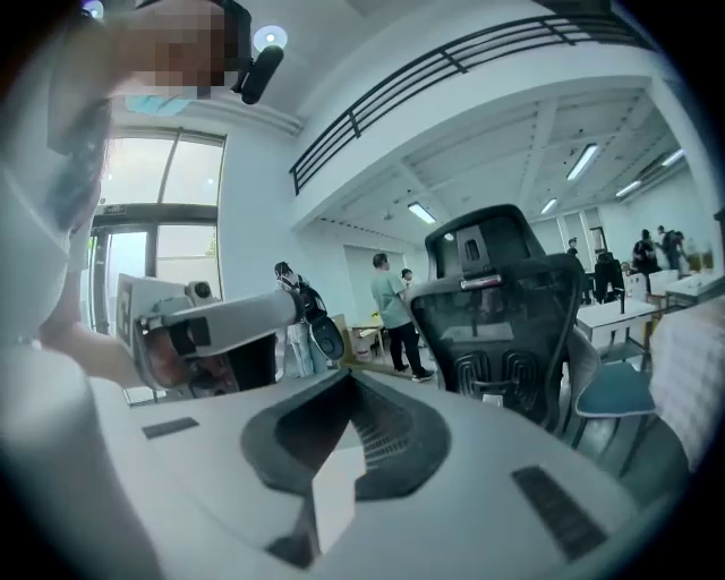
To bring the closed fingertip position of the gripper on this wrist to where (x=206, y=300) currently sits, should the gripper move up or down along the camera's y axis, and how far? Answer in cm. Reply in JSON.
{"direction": "up", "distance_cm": 4.2}

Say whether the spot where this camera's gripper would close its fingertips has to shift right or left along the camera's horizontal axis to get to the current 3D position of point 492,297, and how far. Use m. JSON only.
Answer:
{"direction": "right", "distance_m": 0.338}

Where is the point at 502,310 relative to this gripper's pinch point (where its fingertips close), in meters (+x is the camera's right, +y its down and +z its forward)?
(0.376, 0.001, 0.251)

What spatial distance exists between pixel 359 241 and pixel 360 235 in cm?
17.6

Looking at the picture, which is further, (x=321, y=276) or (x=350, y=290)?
(x=350, y=290)

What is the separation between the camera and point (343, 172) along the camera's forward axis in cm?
182.1

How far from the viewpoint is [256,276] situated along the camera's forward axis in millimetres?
2233

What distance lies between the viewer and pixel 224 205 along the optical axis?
193.1 centimetres

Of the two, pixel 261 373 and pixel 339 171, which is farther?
pixel 339 171

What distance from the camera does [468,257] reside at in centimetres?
34.2

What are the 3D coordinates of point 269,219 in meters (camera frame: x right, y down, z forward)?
(-1.358, -1.091, 2.388)

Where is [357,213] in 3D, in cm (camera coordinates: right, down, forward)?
(1.2, -143.2, 307.5)

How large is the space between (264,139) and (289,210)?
1.502m

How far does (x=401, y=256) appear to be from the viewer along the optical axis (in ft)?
16.201

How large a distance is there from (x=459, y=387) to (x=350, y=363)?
288.9cm

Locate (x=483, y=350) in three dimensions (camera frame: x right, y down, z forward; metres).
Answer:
(0.393, 0.190, 0.448)

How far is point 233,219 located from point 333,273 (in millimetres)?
1878

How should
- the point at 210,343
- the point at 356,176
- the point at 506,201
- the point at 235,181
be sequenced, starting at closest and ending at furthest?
the point at 210,343
the point at 356,176
the point at 235,181
the point at 506,201

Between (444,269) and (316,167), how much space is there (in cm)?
273.7

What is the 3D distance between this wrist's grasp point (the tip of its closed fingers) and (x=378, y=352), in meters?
3.606

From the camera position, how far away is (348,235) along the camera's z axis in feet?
11.640

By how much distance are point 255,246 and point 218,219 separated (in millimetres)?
688

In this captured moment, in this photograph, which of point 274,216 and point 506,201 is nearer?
point 274,216

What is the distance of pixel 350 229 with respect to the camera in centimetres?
360.3

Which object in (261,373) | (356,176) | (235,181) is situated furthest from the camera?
(235,181)

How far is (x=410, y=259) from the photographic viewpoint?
16.482ft

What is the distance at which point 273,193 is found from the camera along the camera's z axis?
2.435 metres
